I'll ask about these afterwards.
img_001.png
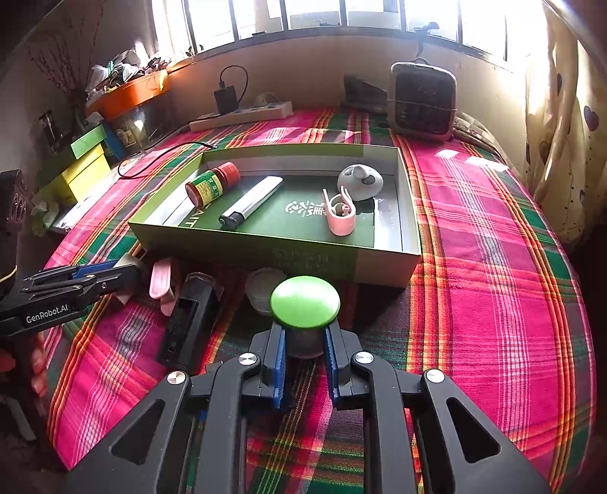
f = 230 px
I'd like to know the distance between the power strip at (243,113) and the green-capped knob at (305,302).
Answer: 0.50 m.
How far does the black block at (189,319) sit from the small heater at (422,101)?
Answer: 0.41 m.
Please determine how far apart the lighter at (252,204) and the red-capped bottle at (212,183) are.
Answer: 0.06 m.
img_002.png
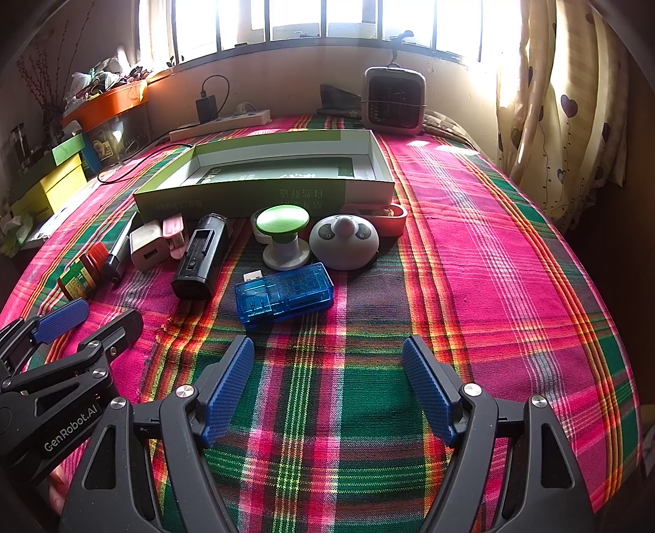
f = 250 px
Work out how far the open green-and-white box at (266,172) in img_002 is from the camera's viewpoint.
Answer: 0.27 m.
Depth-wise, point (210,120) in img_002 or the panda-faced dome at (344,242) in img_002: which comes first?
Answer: The panda-faced dome at (344,242) in img_002.
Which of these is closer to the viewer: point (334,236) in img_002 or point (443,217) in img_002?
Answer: Point (334,236) in img_002.
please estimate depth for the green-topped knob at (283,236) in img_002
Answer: 0.15 m.
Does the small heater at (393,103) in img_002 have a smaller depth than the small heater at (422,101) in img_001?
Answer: No.
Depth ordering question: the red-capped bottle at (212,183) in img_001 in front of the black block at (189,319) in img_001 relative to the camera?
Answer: No.
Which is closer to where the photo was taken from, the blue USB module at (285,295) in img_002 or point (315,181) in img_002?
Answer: The blue USB module at (285,295) in img_002.
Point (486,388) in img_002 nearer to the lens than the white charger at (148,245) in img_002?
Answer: Yes.
